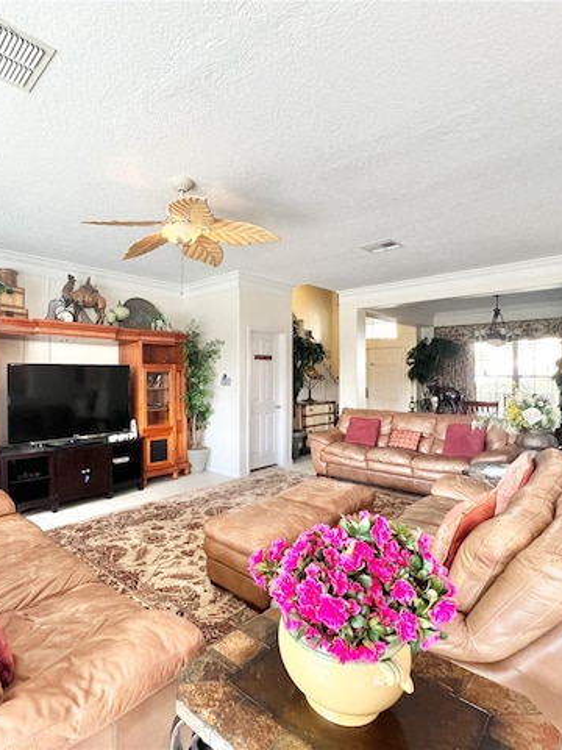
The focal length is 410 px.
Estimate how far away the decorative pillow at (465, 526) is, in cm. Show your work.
Endpoints: (491, 491), (435, 557)
Actual size: about 34.1 cm
Size in pixels = sqrt((491 - 435)^2 + (557 - 491)^2) = 87 px
Distance = focal length * actual size / size in pixels = 410 * 34.1 / 87 = 160.7 cm
